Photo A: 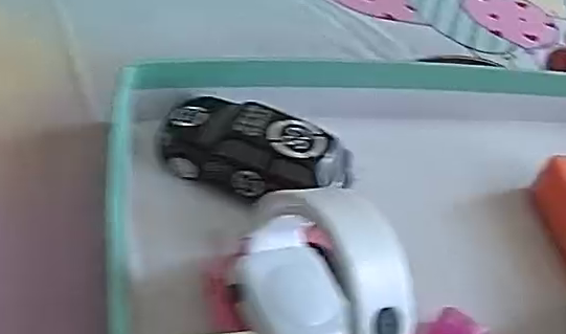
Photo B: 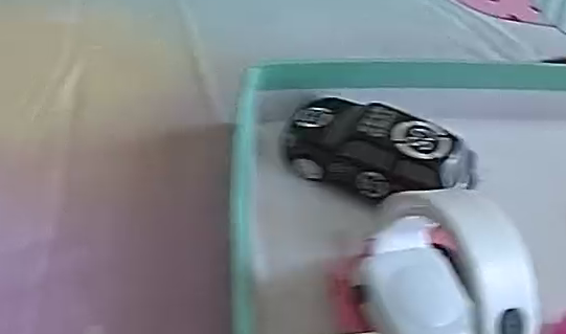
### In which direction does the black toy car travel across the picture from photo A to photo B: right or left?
right

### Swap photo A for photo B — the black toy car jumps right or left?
right

